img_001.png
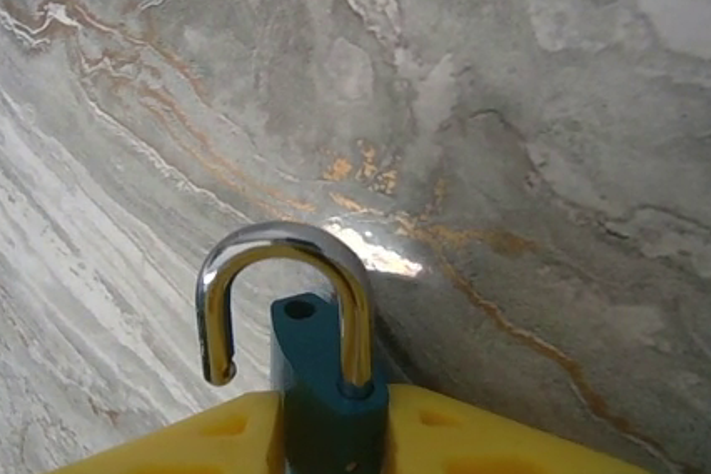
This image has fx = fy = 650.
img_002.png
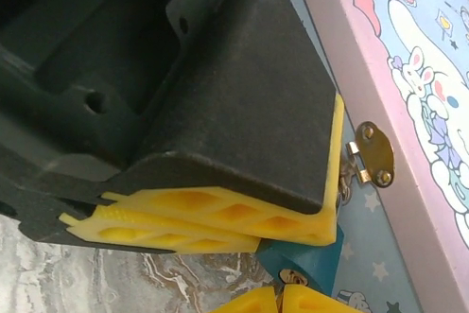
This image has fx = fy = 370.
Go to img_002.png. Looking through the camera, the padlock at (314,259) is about 9.9 cm away.
